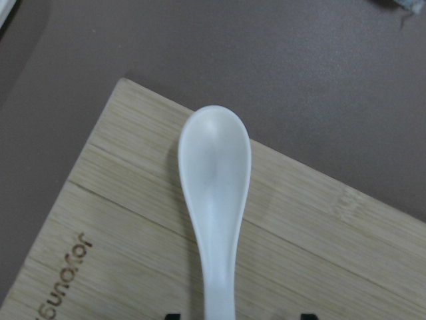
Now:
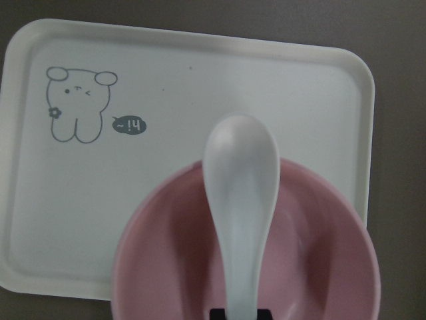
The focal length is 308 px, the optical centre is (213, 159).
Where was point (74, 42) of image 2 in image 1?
out of view
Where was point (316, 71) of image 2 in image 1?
out of view
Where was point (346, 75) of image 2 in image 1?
out of view
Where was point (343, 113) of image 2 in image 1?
out of view
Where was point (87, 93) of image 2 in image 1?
out of view
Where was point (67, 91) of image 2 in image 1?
out of view
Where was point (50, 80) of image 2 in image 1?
out of view
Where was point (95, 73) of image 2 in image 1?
out of view
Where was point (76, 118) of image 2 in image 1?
out of view
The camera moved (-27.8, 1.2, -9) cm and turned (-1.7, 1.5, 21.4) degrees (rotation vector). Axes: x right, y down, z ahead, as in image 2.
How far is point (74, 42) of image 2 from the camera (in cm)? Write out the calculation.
Same point in image 1: out of view, so can't triangulate
Depth by eye ≈ 26.2 cm
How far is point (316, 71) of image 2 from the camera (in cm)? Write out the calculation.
Same point in image 1: out of view, so can't triangulate
Depth by eye ≈ 26.7 cm
